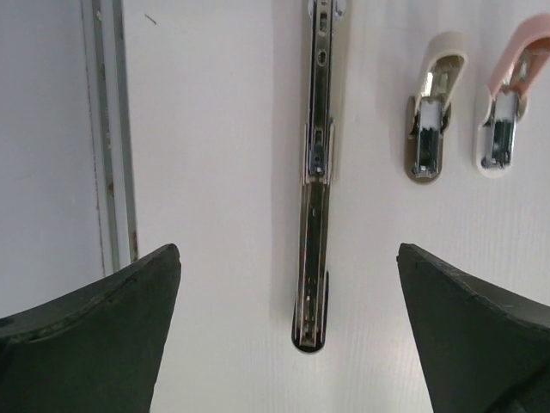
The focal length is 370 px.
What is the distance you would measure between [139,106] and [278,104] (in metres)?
0.120

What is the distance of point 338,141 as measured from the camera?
0.967ft

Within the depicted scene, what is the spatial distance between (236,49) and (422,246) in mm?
218

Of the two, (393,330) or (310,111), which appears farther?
(393,330)

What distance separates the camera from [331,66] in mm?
263

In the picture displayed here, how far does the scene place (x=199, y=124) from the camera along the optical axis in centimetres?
31.3

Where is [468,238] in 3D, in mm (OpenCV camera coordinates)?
(156, 26, 289)

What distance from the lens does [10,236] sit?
1.165 feet

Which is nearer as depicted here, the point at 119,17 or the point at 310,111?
the point at 310,111

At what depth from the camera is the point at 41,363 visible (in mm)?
69

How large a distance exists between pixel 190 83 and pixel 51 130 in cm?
13.4

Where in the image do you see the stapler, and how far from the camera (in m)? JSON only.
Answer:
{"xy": [315, 172], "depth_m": 0.277}

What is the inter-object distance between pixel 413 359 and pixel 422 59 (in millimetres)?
247

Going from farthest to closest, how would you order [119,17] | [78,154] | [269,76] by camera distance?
[78,154]
[119,17]
[269,76]

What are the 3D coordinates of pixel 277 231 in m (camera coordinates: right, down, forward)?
(0.002, 0.022, 0.317)

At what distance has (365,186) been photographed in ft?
0.974

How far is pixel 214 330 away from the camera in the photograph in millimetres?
344

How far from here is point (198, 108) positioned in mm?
311
